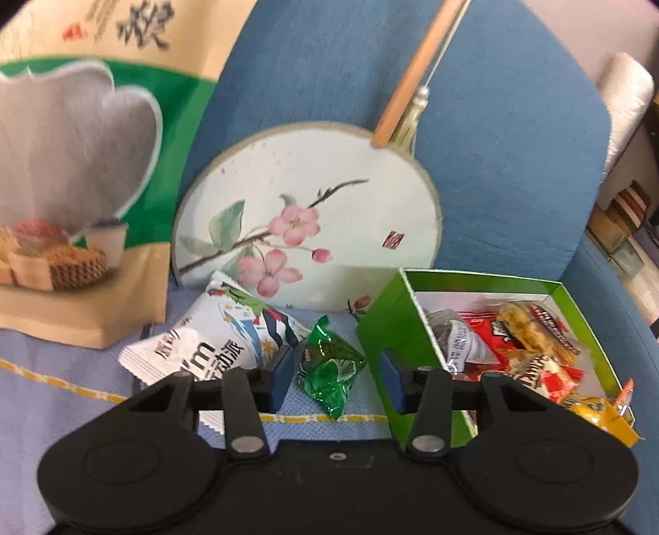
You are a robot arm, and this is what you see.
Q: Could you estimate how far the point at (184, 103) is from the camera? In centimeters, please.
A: ~10.8 cm
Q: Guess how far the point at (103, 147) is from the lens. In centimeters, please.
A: ~9.4 cm
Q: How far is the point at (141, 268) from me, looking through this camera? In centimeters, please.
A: ~14.1 cm
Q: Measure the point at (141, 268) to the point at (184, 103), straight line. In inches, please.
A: ~3.5 in
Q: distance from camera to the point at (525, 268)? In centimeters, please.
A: ~30.2 cm
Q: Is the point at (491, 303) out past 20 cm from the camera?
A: yes
